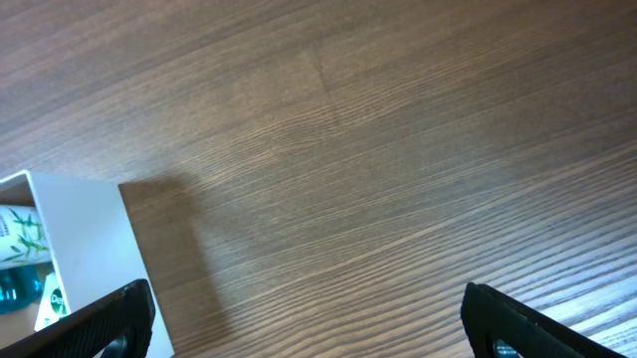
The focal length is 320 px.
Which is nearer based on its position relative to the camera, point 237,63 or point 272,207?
point 272,207

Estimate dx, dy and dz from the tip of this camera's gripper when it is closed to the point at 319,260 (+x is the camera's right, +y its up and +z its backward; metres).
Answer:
(0.005, -0.045, -0.221)

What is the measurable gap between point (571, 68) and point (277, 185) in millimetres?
318

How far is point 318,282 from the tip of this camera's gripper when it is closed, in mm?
229

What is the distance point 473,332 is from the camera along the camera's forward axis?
90 millimetres

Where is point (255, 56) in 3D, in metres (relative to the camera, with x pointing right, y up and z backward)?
(-0.065, 0.132, -0.349)

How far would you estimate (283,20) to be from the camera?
352 mm

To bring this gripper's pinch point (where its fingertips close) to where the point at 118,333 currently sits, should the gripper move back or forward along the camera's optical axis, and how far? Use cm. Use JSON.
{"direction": "back", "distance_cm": 1.7}

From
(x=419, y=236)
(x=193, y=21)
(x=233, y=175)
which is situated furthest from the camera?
(x=193, y=21)

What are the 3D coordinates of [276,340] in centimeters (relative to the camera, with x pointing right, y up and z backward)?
(-3.8, -15.7, -31.0)

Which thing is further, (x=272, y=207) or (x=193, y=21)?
(x=193, y=21)

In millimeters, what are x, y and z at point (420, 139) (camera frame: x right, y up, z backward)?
(105, 38, -323)

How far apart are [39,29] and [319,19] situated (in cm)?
33.0

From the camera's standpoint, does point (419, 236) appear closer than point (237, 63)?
Yes

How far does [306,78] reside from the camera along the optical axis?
0.341m

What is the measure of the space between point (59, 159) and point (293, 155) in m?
0.261

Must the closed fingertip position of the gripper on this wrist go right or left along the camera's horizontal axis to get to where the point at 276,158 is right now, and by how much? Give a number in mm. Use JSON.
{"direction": "left", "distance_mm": 40}

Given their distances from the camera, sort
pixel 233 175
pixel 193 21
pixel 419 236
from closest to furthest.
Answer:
pixel 419 236, pixel 233 175, pixel 193 21

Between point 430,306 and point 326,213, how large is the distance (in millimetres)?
131

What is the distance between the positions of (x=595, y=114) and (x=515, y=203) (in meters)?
0.119

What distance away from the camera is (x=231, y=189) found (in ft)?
1.090

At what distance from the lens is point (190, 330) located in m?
0.317

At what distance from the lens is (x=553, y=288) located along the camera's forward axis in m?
0.296

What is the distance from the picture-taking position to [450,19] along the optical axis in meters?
0.337

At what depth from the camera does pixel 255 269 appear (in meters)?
0.320

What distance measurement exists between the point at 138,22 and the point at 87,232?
244mm

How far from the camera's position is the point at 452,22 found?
0.336m
